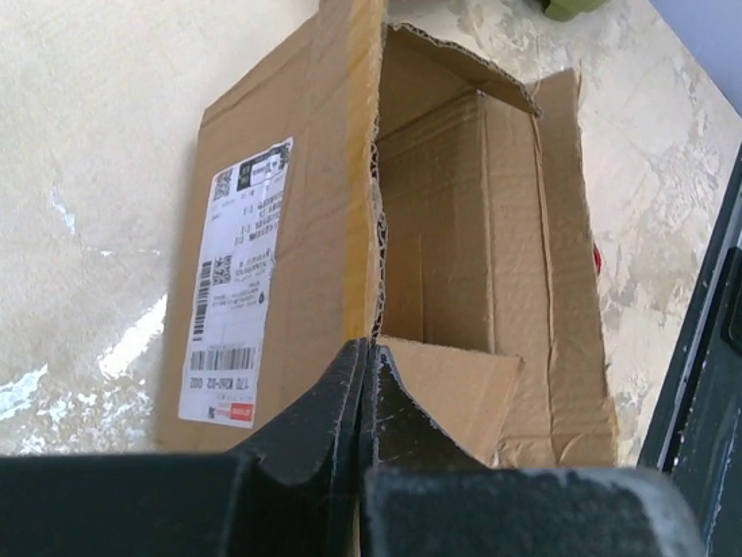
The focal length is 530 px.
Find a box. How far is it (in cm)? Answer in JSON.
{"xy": [407, 133], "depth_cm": 31.6}
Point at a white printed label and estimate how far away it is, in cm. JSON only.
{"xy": [242, 221], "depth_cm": 23.4}
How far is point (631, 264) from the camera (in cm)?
53.6
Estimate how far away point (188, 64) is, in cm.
36.0
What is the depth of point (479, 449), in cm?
22.4
